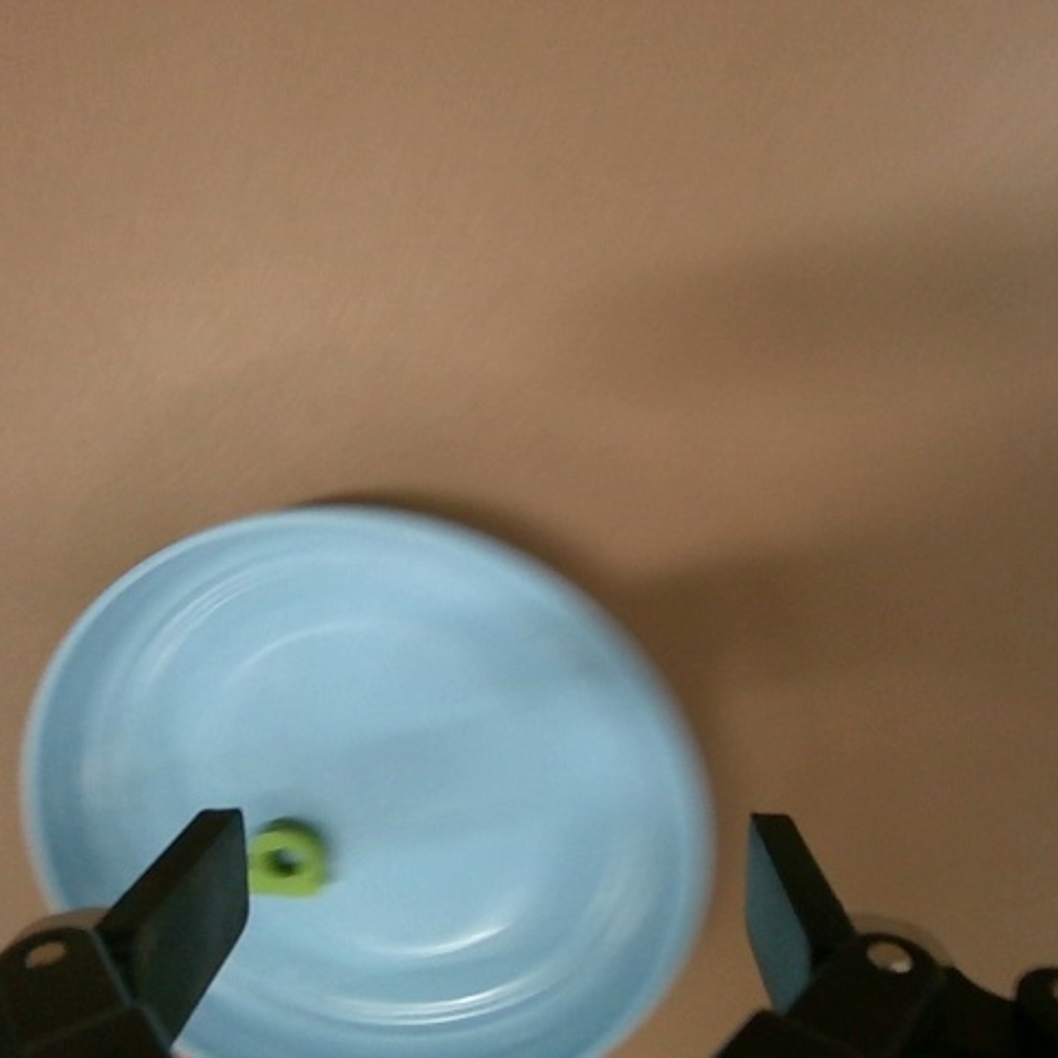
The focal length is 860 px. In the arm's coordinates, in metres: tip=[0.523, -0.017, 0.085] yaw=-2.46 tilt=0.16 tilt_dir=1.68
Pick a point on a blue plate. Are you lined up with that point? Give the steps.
Blue plate: at (378, 677)
Where the gripper would land: (539, 685)
Error right in the picture ≈ -0.048 m
Error up in the picture ≈ 0.001 m
Picture right, in the arm's axes = (cos(yaw), sin(yaw)) = (cos(-2.46), sin(-2.46)) = (-0.777, -0.630)
Picture up, in the arm's axes = (-sin(yaw), cos(yaw)) = (0.630, -0.777)
Move = error right · picture right + error up · picture up = -0.048 · (-0.777, -0.630) + 0.001 · (0.630, -0.777) = (0.038, 0.029) m
Target = tip + move = (0.523, -0.017) + (0.038, 0.029) = (0.561, 0.012) m
Distance to move = √(0.038² + 0.029²) = 0.048 m
Lined up (within 0.02 m)? 0.048 ≥ 0.02, so no
